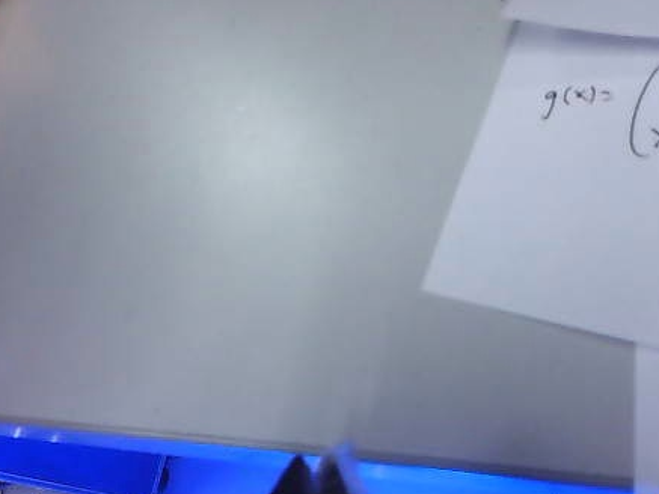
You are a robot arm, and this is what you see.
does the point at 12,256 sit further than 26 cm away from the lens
No
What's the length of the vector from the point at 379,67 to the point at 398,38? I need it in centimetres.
approx 0.9 cm
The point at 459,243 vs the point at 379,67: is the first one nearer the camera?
Yes
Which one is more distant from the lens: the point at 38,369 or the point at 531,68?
It's the point at 38,369.
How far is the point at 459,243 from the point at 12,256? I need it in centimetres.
About 12.7 cm, straight-line.
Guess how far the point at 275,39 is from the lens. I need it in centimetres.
The camera is 18.9 cm from the point at 275,39.
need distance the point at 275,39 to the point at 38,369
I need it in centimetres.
Around 10.4 cm.
